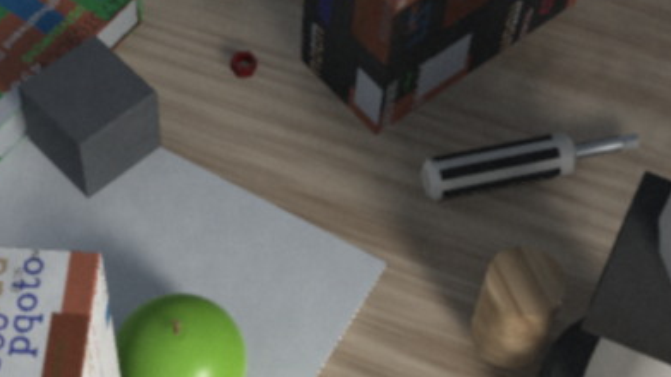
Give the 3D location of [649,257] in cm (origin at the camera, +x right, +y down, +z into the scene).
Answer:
(11.5, 2.5, 53.2)

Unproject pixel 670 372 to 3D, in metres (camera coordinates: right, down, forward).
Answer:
(0.132, 0.073, 0.571)

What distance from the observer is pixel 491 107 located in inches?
30.20

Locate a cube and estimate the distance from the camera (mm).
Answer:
[91, 115], 688 mm

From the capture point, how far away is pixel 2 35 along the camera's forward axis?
74.0 cm

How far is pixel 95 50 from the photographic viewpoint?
2.325 ft

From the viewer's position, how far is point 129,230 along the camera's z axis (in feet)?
2.33

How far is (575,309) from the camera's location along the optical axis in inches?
27.76

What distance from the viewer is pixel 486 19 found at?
0.74 meters

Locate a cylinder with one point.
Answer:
(517, 305)

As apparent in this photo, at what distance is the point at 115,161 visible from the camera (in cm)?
71.4

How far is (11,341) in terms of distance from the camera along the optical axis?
468mm
